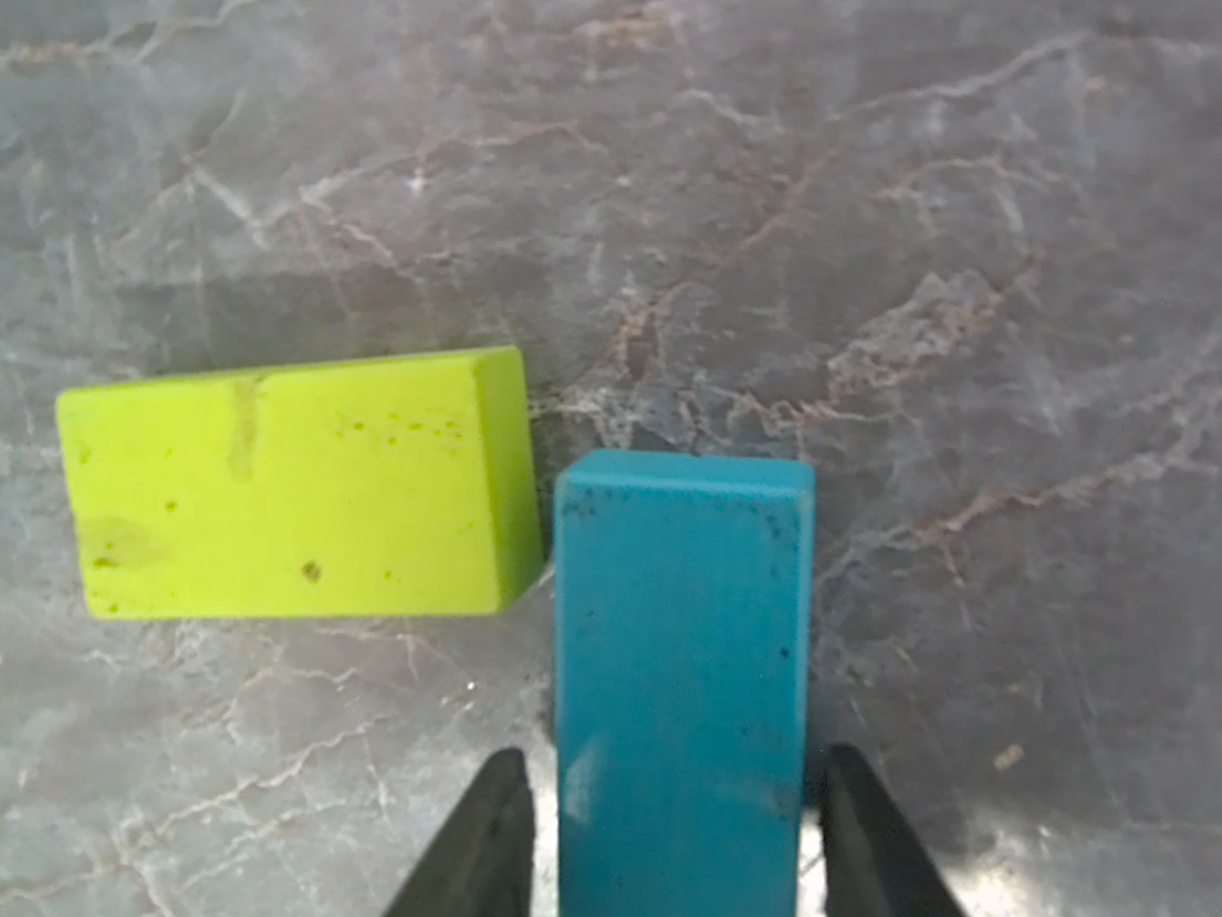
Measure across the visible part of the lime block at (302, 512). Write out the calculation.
True span ≈ 2.9 cm
Endpoints: (290, 366), (312, 616)
Span in the image = sqrt((312 - 290)^2 + (616 - 366)^2) = 251 px
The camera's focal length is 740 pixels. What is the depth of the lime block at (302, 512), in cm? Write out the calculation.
Distance = focal length * true span / span in the image = 740 * 2.9 / 251 = 8.5 cm
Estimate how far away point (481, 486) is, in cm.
8.7
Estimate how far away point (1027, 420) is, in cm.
9.0
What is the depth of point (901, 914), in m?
0.067
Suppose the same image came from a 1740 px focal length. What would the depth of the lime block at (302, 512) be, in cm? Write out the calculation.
Distance = focal length * true span / span in the image = 1740 * 2.9 / 251 = 20.1 cm
